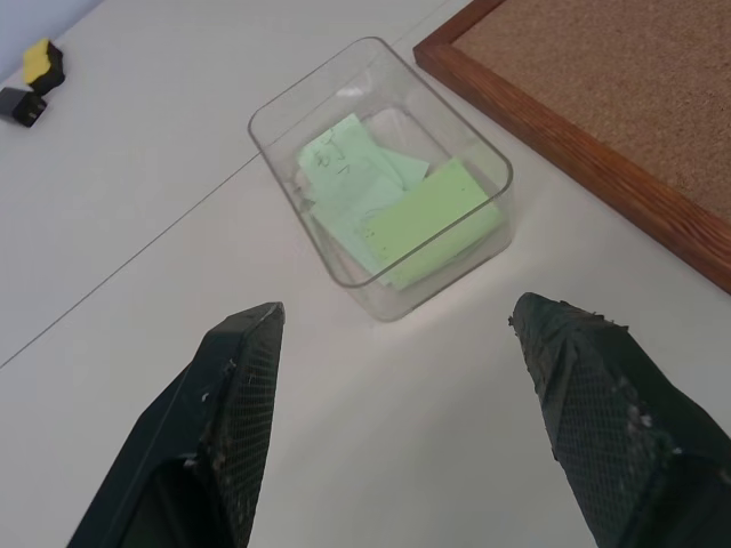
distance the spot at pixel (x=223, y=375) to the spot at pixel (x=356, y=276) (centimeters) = 20.5
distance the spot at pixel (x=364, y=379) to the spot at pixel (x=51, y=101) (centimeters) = 51.2
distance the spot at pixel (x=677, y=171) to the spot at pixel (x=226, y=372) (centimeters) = 24.2
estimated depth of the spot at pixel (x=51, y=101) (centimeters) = 50.3
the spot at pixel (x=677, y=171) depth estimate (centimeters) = 22.0
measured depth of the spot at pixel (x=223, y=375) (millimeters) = 67
